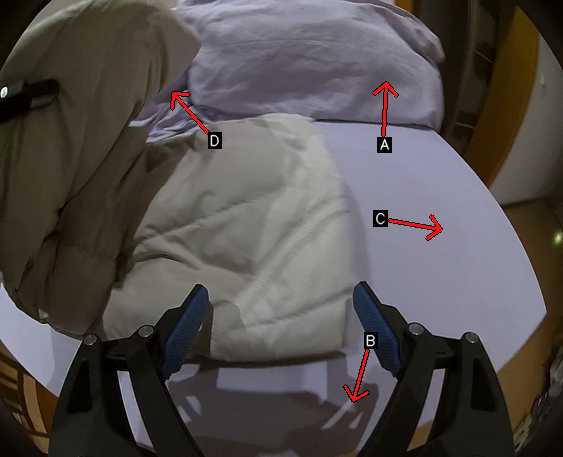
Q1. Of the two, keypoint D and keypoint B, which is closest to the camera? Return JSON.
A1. {"answer": "keypoint B"}

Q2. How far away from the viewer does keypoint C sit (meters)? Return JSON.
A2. {"answer_m": 0.215}

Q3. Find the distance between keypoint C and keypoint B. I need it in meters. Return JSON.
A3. {"answer_m": 0.214}

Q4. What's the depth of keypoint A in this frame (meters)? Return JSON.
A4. {"answer_m": 0.314}

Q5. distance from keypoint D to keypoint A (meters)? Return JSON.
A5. {"answer_m": 0.451}

